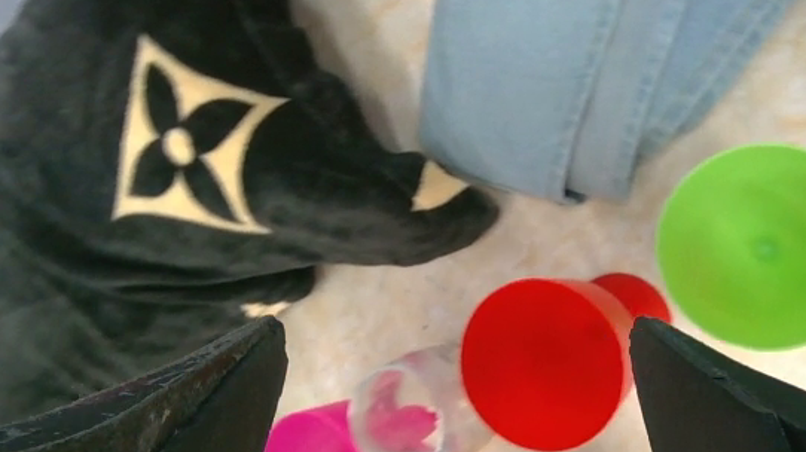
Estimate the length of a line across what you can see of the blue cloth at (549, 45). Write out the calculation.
Physical span ≈ 23.6 cm
Edge pixels: (430, 45), (759, 45)
Span in pixels = 759 - 430 = 329 px
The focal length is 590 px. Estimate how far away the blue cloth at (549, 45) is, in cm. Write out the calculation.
Distance from the camera = focal length · physical span / span in pixels = 590 · 23.6 / 329 = 42.3 cm
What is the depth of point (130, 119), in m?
0.390
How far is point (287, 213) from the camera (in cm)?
41.1
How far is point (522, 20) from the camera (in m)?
0.418
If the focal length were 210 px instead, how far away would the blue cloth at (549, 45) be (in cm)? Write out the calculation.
Distance from the camera = focal length · physical span / span in pixels = 210 · 23.6 / 329 = 15.1 cm
